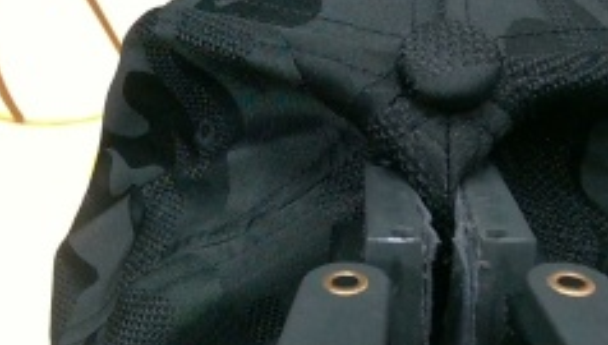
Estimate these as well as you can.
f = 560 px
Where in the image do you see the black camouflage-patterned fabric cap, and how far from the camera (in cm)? [412, 131], 8.9 cm
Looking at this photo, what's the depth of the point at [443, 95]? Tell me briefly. The estimated depth of the point at [443, 95] from the camera is 8.7 cm.
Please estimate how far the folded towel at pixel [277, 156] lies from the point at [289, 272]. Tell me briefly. I don't see a folded towel.
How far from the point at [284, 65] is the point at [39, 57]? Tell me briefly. From the point at [39, 57] to the point at [284, 65] it is 52.9 cm.
